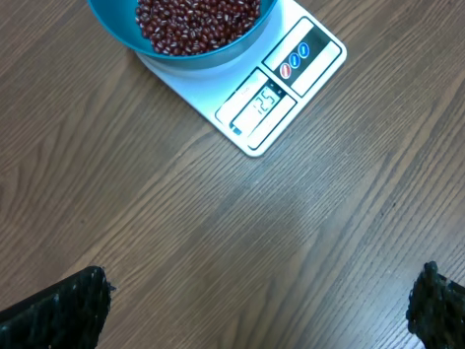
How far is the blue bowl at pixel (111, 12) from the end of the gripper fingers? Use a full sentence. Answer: The separation between the fingertips and the blue bowl at pixel (111, 12) measures 0.28 metres.
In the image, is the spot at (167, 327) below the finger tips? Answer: Yes.
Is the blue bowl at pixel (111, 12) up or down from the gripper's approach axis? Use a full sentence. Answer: In the gripper's frame, pointing straight at the blue bowl at pixel (111, 12) requires the gripper to move up.
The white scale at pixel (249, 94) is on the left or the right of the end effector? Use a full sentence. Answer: To center on the white scale at pixel (249, 94), the arm must translate left.
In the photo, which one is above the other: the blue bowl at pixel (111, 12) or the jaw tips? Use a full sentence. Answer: In the photo, the blue bowl at pixel (111, 12) is above the jaw tips.
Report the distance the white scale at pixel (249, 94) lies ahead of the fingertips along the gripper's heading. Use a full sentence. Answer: The white scale at pixel (249, 94) lies ahead of the gripper tips, along the gripper axis, by 0.25 metres.
